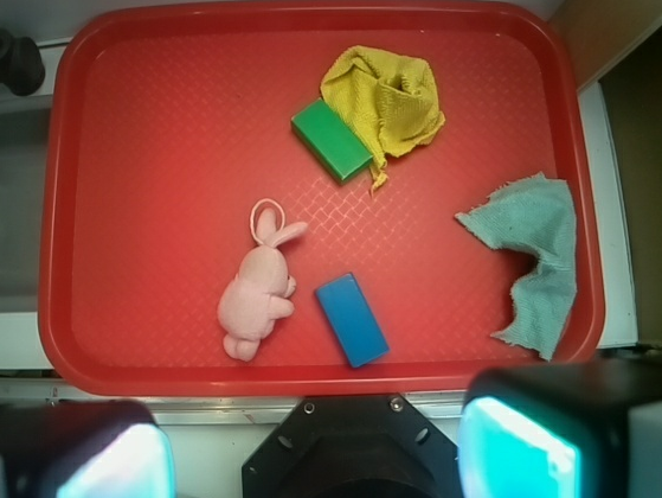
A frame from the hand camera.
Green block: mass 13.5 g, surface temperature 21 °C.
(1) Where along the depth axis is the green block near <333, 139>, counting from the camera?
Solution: 28.1 cm
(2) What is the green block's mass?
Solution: 13.5 g
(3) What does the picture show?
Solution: A red tray seen from above holds a plush toy, two blocks and two pieces of cloth, with parts of a gripper at the bottom edge.
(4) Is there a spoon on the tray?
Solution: No, there is no spoon on the tray.
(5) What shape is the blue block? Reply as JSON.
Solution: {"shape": "rectangular"}
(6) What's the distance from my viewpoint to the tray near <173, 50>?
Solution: 29.9 cm
